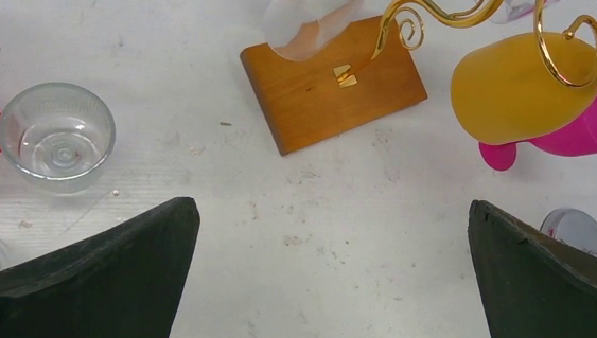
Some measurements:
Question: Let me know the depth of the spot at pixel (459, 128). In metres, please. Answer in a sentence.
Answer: The distance from the camera to the spot at pixel (459, 128) is 0.611 m.

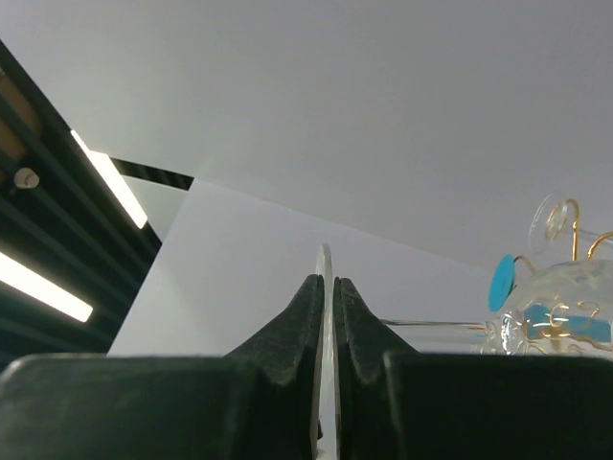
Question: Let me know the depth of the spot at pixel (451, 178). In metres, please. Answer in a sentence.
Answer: The distance from the camera to the spot at pixel (451, 178) is 0.711 m.

